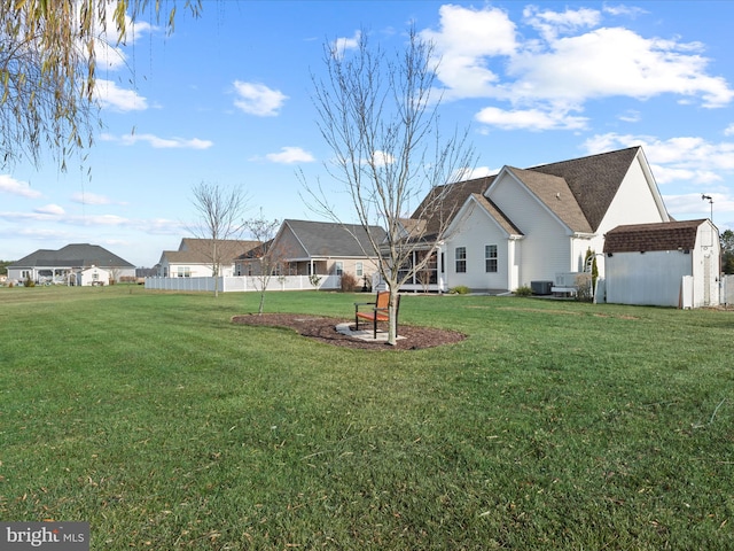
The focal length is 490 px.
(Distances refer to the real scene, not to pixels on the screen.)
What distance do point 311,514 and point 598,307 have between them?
1717 cm

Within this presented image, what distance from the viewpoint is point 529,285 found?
86.7 feet

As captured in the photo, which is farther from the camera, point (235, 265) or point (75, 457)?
point (235, 265)

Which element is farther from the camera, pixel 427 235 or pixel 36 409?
pixel 427 235

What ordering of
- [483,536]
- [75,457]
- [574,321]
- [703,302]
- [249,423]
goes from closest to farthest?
[483,536] → [75,457] → [249,423] → [574,321] → [703,302]

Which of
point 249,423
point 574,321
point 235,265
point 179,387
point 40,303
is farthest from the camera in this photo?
point 235,265

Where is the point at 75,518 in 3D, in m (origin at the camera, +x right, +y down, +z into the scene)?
(-1.95, 1.62, 3.25)

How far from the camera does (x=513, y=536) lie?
9.73ft

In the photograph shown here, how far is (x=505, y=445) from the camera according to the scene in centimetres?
432

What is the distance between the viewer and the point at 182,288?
42.5 meters

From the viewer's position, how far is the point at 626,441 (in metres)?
4.36

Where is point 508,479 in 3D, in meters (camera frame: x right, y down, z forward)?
(1.08, 1.55, 3.70)

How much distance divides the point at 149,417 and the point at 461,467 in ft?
11.2

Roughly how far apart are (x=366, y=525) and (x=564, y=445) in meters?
2.10

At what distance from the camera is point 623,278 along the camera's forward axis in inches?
770

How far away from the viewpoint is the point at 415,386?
6.39 metres

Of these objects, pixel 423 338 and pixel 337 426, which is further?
pixel 423 338

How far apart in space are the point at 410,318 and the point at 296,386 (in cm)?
786

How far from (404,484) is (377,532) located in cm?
64

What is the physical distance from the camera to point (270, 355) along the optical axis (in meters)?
8.57

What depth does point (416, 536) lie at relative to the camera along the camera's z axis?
118 inches

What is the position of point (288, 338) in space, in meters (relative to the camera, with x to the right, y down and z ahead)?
(-1.71, 1.36, 10.61)

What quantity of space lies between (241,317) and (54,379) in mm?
8008
